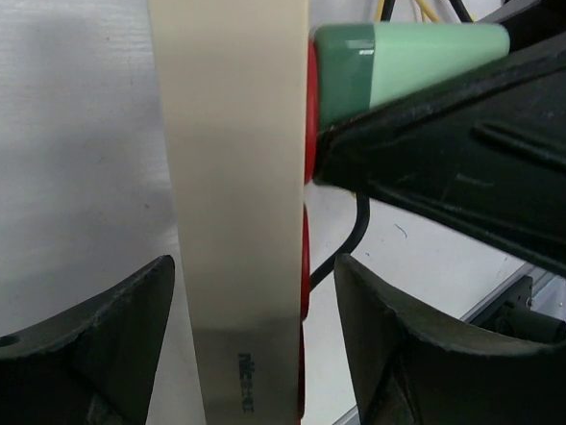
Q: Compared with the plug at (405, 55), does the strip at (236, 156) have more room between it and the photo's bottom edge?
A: no
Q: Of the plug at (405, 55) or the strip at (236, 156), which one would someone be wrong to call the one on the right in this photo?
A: the strip
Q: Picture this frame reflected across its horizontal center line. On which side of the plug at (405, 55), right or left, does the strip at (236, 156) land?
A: left
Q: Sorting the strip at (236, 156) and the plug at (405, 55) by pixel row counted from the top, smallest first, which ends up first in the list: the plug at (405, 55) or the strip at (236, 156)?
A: the plug
